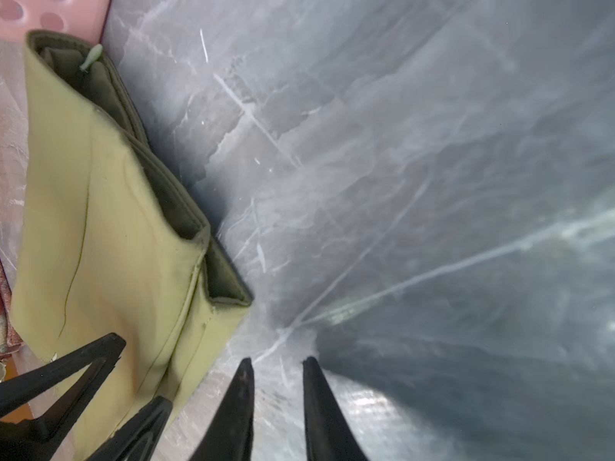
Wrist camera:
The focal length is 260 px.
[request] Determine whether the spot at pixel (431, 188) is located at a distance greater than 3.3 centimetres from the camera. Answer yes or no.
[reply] yes
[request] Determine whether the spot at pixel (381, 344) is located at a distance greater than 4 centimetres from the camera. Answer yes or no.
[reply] yes
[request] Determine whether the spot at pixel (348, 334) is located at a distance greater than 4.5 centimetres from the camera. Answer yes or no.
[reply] yes
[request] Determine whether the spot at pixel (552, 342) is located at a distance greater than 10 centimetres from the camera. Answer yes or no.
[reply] no
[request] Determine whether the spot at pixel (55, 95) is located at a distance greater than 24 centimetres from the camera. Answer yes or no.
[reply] no
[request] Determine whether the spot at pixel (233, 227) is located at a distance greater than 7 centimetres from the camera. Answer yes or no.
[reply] yes
